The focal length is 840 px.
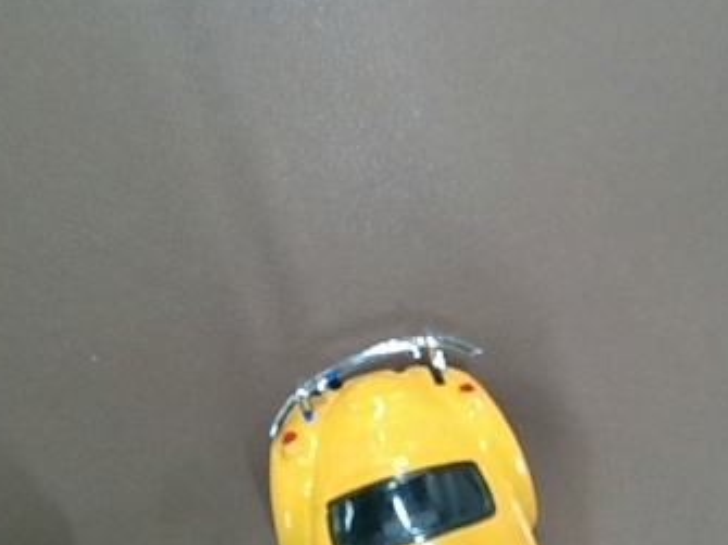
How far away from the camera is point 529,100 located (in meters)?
0.167

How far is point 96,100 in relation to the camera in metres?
0.163

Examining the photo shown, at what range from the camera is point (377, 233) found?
0.539 feet

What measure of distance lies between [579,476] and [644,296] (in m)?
0.038

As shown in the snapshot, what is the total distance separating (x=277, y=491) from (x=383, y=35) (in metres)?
0.089

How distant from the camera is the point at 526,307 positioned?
0.165 meters

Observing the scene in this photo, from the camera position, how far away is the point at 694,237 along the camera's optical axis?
0.549 ft

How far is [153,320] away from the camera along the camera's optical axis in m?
0.162

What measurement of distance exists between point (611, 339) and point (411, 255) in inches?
1.71

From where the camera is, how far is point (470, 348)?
164 mm

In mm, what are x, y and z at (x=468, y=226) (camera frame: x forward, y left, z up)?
(165, -21, 9)

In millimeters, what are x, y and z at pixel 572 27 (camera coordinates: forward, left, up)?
(168, -41, 48)

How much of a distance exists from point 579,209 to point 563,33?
3.5cm

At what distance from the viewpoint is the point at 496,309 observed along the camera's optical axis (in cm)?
16.5

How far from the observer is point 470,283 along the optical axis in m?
0.165

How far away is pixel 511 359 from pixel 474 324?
1.0 cm

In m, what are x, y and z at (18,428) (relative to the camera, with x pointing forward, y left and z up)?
(0.159, 0.065, -0.030)

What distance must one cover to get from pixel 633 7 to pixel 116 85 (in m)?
0.102
